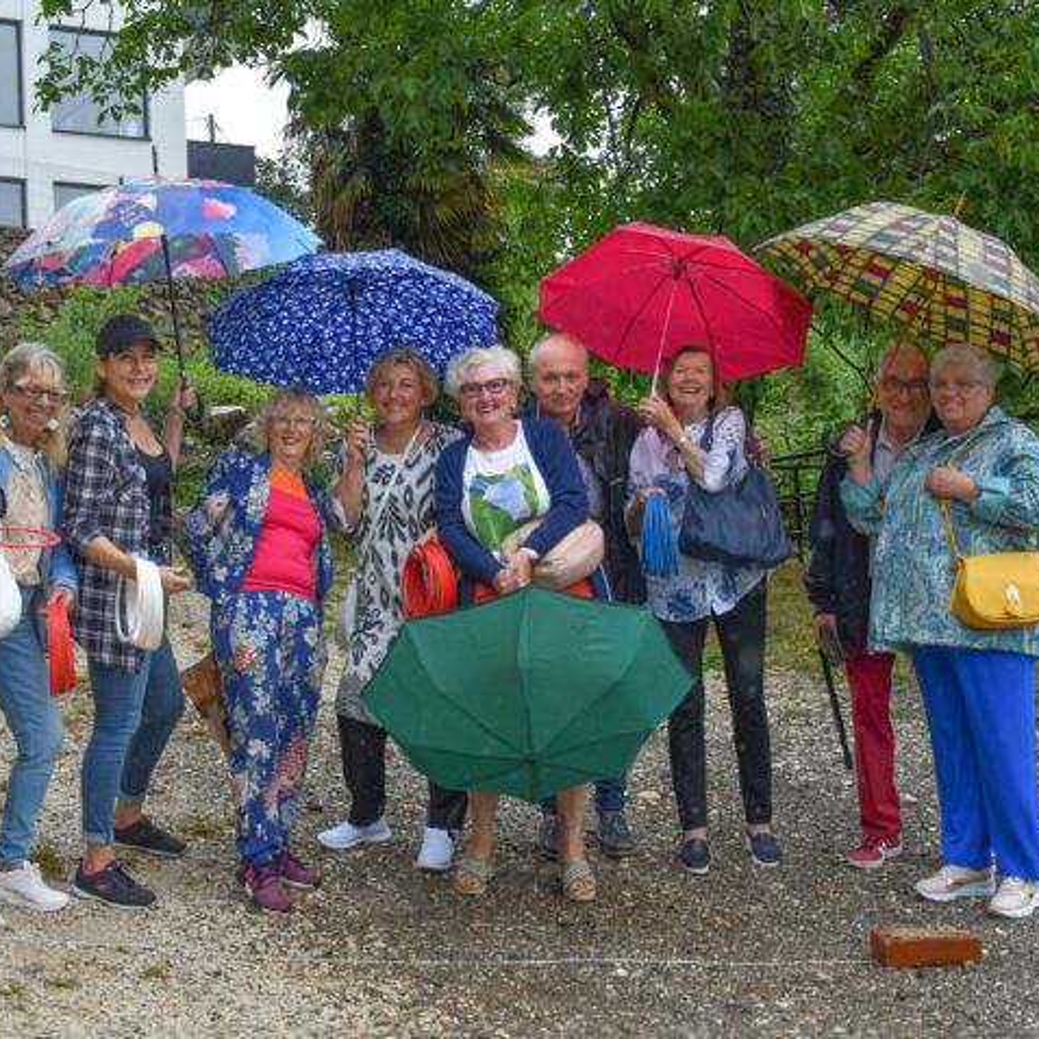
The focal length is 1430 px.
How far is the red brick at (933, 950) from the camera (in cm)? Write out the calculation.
Edges: (870, 947), (983, 947)
Physical size ≈ 33.1 cm
Size in pixels = 983 - 870 = 113 px
Depth = focal length · physical size / size in pixels = 1430 · 33.1 / 113 = 418.9 cm
